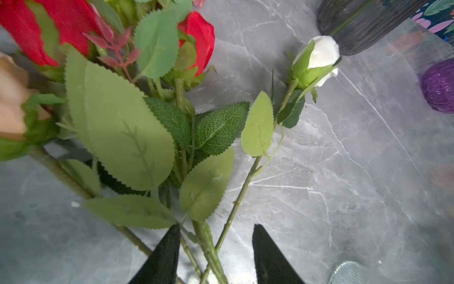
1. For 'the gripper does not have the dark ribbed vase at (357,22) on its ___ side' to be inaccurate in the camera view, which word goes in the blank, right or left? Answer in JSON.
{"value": "right"}
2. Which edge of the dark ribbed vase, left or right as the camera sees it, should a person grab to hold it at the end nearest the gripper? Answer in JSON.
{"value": "left"}
